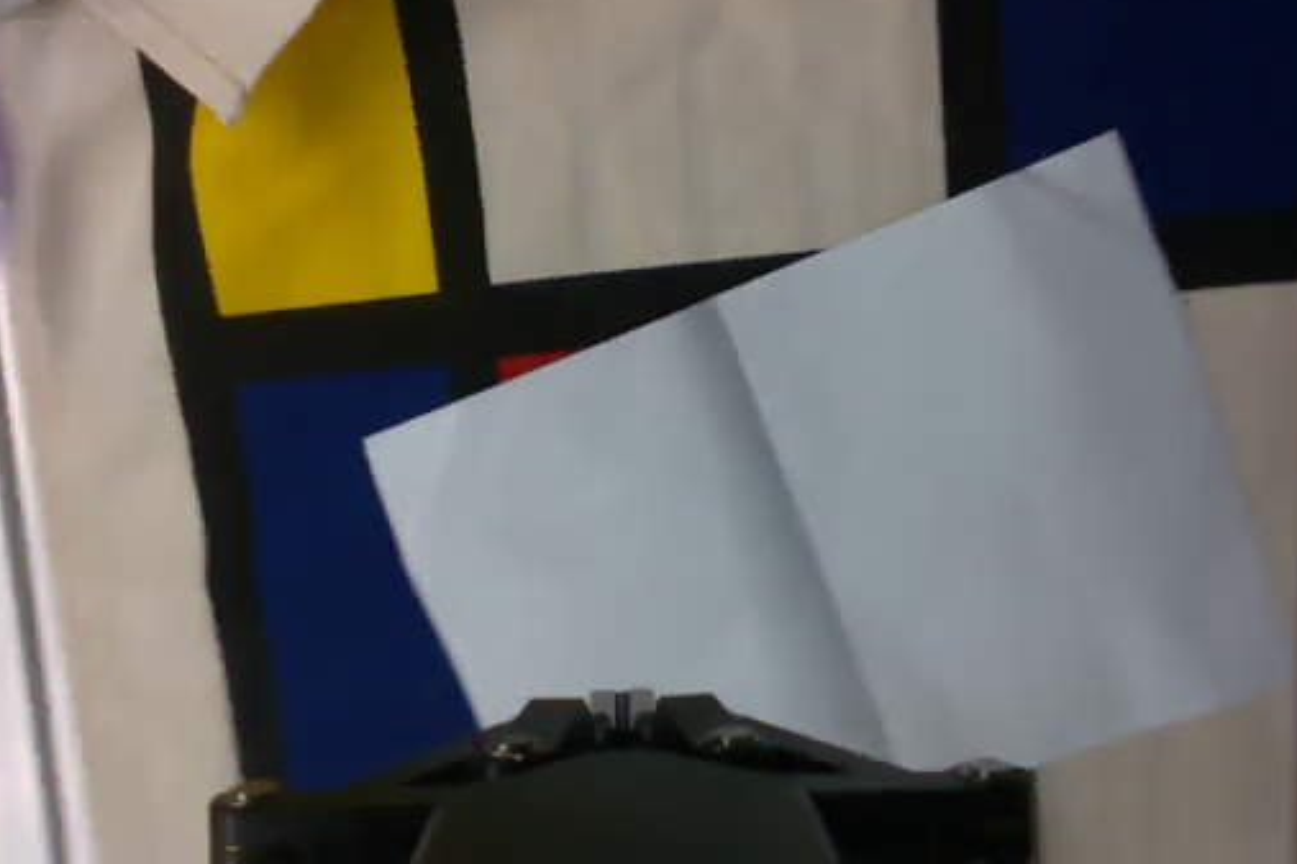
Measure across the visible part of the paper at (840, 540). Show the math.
Real span ≈ 25.7 cm
Edge pixels: (462, 680), (1207, 406)
Span in pixels = √((1207 − 462)² + (680 − 406)²) = 794 px
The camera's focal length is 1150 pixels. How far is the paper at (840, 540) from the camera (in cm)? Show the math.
Distance = focal length × real span / span in pixels = 1150 × 25.7 / 794 = 37.2 cm
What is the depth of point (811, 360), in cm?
37.4
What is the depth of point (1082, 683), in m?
0.38
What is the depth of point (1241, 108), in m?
0.35
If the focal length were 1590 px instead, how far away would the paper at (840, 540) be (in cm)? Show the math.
Distance = focal length × real span / span in pixels = 1590 × 25.7 / 794 = 51.5 cm
